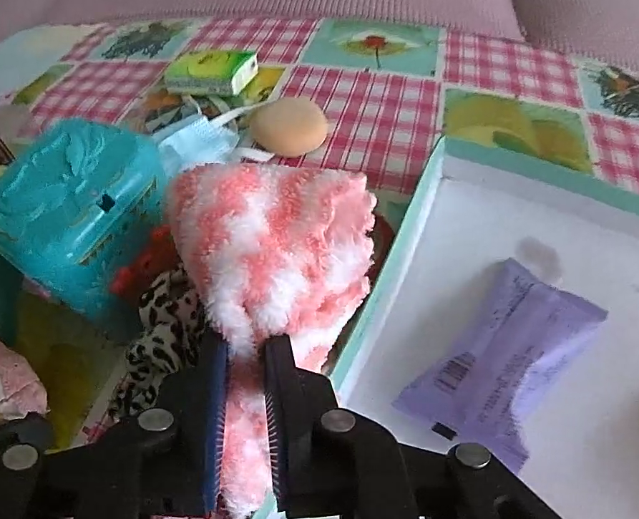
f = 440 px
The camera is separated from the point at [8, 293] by 19.5 cm.
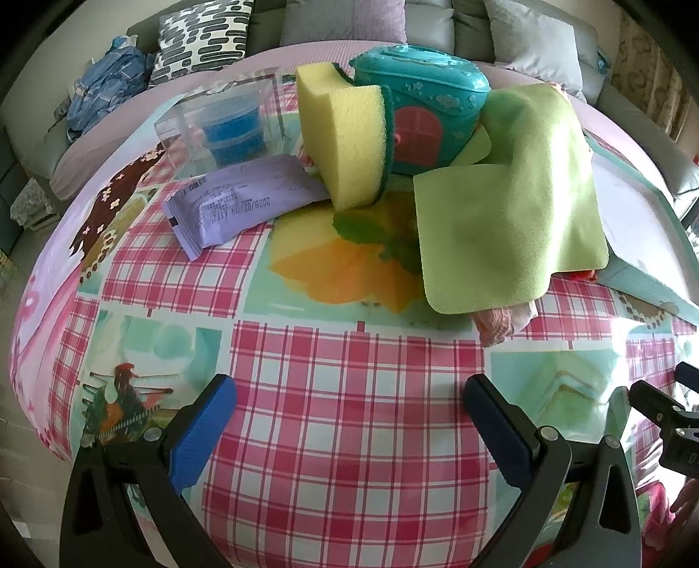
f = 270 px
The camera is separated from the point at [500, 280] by 9.1 cm.
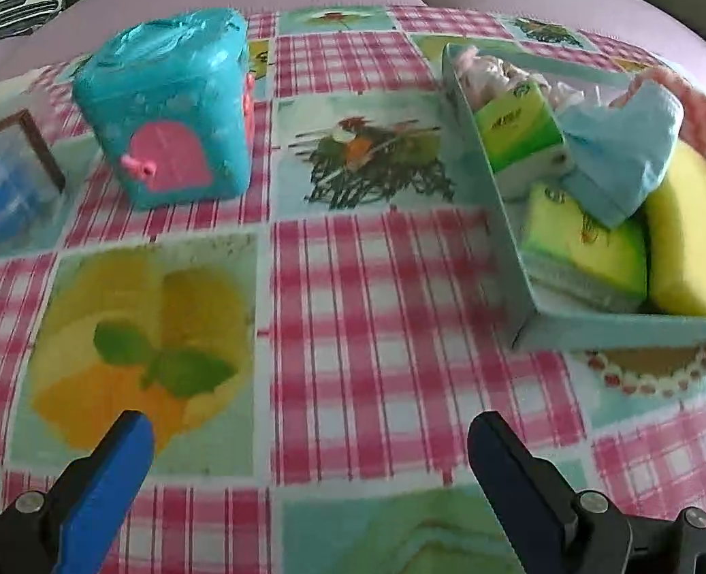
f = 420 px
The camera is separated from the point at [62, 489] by 6.4 cm.
